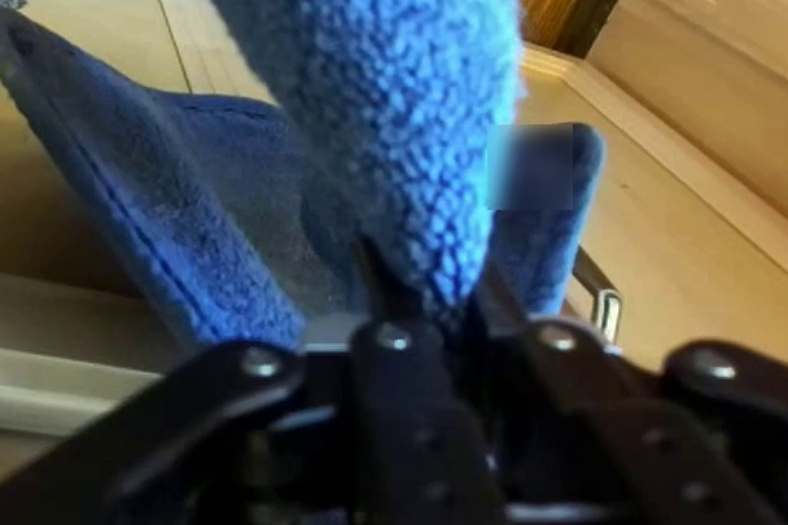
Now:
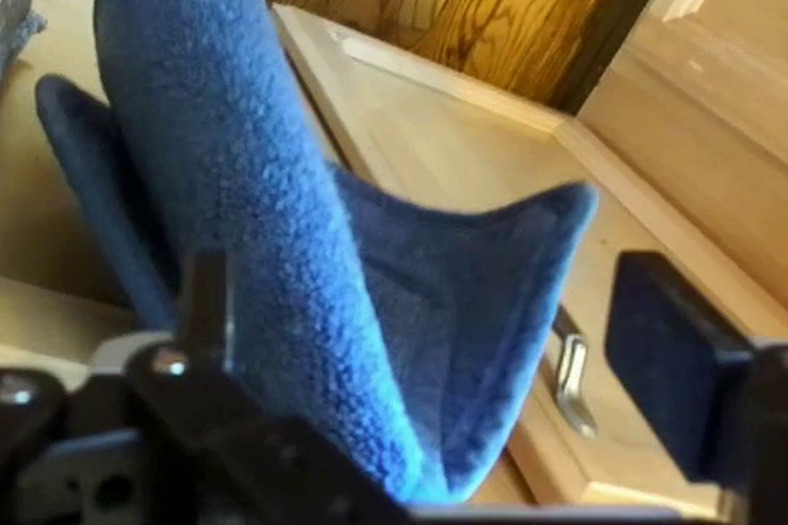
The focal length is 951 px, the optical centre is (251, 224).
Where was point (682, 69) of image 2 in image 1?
[694, 2]
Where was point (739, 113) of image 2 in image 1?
[756, 44]
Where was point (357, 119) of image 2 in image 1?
hidden
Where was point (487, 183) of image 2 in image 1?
hidden
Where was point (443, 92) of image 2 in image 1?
hidden
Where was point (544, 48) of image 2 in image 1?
out of view
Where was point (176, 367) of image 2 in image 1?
on the gripper
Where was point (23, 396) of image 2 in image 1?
on the gripper
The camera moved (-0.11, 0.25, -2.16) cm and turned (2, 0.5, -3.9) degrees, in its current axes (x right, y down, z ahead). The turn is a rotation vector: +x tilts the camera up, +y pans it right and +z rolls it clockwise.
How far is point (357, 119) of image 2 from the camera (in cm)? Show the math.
In image 1: hidden, so can't triangulate
Estimated depth ≈ 61.7 cm
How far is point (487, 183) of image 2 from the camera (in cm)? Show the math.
In image 1: hidden, so can't triangulate
Estimated depth ≈ 61.5 cm
